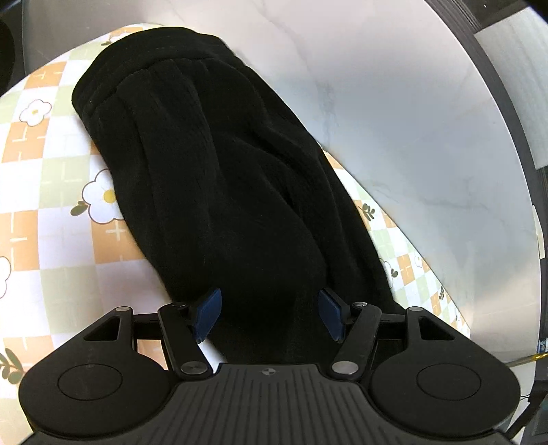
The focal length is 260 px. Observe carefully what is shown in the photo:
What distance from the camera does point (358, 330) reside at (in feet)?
0.262

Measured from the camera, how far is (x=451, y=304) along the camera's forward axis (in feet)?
1.809

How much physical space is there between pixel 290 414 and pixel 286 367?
1.7 cm

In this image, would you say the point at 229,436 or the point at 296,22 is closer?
the point at 229,436

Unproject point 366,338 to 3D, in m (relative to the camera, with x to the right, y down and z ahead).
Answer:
(0.031, 0.035, 0.075)

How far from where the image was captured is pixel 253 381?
56 mm

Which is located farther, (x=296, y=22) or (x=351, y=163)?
(x=351, y=163)

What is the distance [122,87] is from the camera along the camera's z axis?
13.7 cm

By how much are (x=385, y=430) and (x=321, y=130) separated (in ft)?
1.365

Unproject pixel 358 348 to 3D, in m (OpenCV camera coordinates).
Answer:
(0.026, 0.035, 0.069)

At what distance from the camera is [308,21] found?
0.838ft

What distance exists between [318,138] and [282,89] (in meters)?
0.101

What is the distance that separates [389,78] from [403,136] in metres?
0.094

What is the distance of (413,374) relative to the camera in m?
0.052

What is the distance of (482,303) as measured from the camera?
50.9 cm

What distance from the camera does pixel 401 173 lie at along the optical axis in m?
0.379

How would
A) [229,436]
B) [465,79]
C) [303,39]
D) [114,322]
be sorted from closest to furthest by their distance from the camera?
1. [229,436]
2. [114,322]
3. [465,79]
4. [303,39]

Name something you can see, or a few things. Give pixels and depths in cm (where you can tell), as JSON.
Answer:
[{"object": "checked cloth", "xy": [62, 212]}, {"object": "pale marbled tabletop", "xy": [411, 130], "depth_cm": 31.6}]
